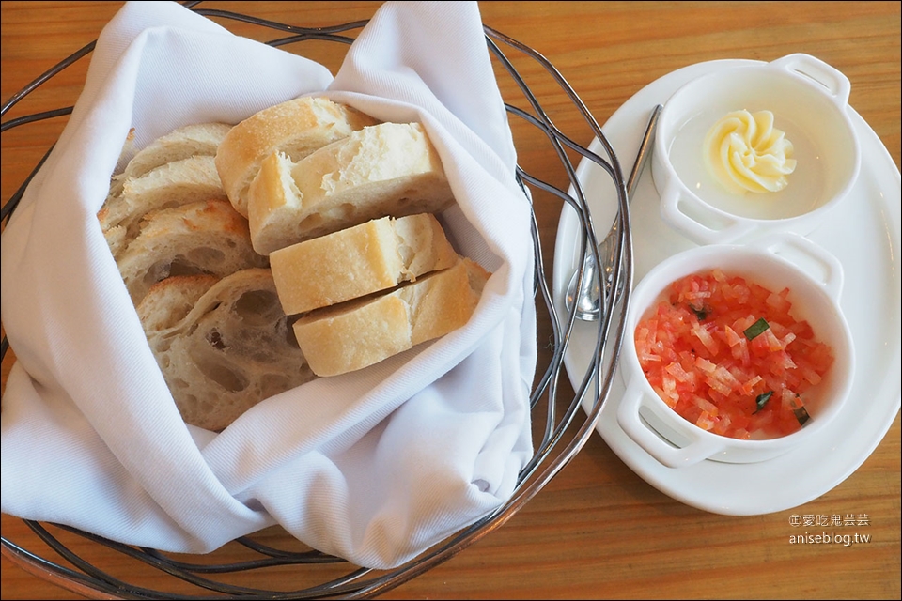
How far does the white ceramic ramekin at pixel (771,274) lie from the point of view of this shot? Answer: about 15.5 in
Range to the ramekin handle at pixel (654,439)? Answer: about 14.2 in
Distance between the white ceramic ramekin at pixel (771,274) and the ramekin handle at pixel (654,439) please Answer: about 3.6 in
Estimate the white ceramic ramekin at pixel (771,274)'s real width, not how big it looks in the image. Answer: about 3.7 in
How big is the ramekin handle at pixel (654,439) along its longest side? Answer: about 1.4 in
